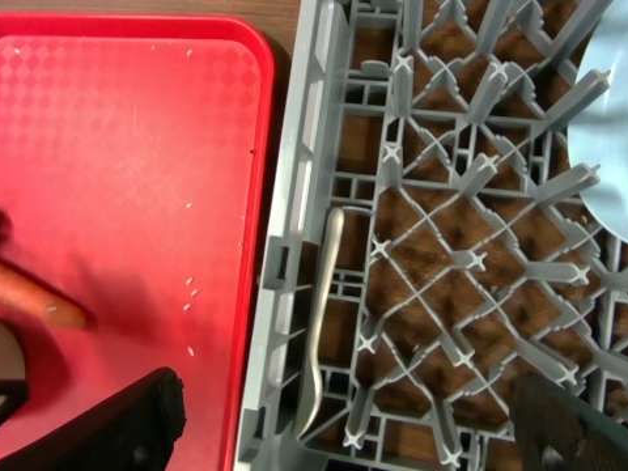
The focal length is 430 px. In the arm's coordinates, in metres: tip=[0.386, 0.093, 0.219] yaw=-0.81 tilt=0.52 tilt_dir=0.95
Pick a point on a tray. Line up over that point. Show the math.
Tray: pixel (104, 118)
Where the gripper would land: (377, 304)
Error right in the picture ≈ -0.235 m
Error up in the picture ≈ 0.153 m
Picture right, in the arm's axes = (cos(yaw), sin(yaw)) = (cos(-0.81), sin(-0.81)) = (0.689, -0.724)
Picture up, in the arm's axes = (-sin(yaw), cos(yaw)) = (0.724, 0.689)
Move = error right × picture right + error up × picture up = -0.235 × (0.689, -0.724) + 0.153 × (0.724, 0.689) = (-0.051, 0.276) m
New position = tip + move = (0.386, 0.093) + (-0.051, 0.276) = (0.335, 0.369) m
Distance to move = √((-0.051)² + 0.276²) = 0.281 m
Lined up already (within 0.02 m)? 0.281 ≥ 0.02, so no
